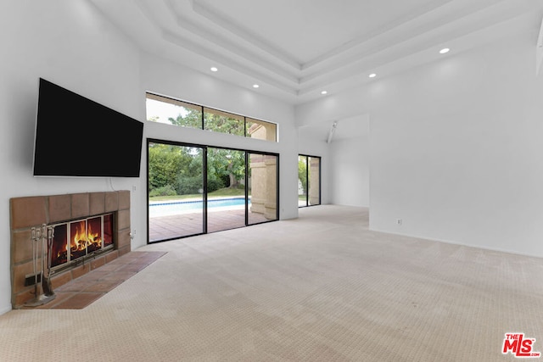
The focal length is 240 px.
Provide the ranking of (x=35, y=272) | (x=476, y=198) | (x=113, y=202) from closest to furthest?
1. (x=35, y=272)
2. (x=113, y=202)
3. (x=476, y=198)

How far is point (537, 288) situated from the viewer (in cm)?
282

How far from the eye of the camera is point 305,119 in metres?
7.50

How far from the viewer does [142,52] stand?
4.55 meters

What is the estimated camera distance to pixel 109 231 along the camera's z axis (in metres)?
3.93

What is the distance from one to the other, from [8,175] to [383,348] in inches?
148

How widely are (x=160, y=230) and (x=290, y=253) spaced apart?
346cm

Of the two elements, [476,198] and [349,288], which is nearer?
[349,288]

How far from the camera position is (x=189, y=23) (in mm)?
4184

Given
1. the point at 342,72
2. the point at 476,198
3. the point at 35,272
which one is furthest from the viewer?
the point at 342,72

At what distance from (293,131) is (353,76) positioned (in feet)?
8.52

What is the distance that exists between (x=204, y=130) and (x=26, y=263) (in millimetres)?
3806

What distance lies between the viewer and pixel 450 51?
4.62m

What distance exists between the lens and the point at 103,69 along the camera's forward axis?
3602 mm

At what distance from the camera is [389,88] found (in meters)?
5.65

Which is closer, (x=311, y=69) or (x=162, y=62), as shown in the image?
(x=162, y=62)

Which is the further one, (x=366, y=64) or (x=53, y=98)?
(x=366, y=64)

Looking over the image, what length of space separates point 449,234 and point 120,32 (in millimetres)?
7231

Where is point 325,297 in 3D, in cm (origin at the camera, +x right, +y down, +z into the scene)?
(60, 130, 261)

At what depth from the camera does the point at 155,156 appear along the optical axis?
4.83 meters

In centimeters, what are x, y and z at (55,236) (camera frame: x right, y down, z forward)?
(-272, 69, 297)

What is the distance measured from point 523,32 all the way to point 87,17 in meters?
6.97

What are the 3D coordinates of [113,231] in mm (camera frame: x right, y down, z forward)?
(-2672, 845, 3980)
